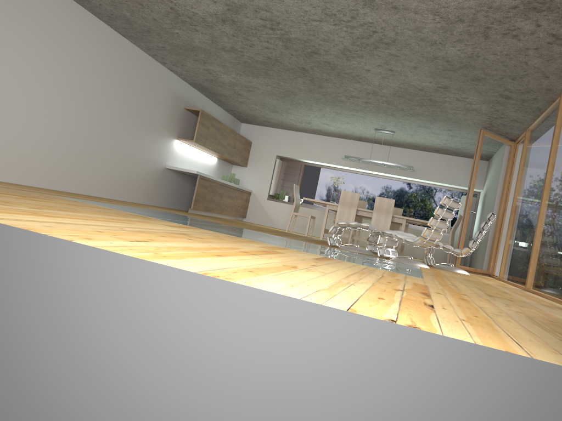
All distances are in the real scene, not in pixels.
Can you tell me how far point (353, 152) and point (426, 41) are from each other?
6.41 meters

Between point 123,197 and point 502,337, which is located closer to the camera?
point 502,337

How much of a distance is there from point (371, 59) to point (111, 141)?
412 cm

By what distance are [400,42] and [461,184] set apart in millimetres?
6313

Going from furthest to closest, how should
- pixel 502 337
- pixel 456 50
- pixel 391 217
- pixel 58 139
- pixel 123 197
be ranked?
pixel 391 217
pixel 123 197
pixel 58 139
pixel 456 50
pixel 502 337

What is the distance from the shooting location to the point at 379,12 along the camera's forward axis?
15.8ft

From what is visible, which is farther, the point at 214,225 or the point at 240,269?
the point at 214,225

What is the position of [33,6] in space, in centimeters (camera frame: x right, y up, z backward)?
(-289, 222, -569)

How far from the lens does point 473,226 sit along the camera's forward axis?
8.25m

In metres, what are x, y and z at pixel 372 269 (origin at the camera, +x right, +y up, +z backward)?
(0.71, -0.57, -3.75)

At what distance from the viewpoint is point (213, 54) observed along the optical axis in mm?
7291

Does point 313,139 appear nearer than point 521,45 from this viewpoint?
No

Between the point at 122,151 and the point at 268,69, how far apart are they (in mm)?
2690

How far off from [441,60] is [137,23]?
402 cm

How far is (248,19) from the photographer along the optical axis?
5691mm

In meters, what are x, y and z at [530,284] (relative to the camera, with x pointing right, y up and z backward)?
(2.94, -1.04, -5.72)

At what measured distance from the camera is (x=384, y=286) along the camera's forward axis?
102 inches

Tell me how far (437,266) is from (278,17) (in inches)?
172

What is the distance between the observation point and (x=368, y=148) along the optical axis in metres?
11.6

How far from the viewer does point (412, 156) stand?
11286 mm

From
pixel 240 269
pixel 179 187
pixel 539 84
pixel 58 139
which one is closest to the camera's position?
pixel 240 269

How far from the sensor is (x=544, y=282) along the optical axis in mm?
5178

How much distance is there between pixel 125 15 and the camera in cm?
642
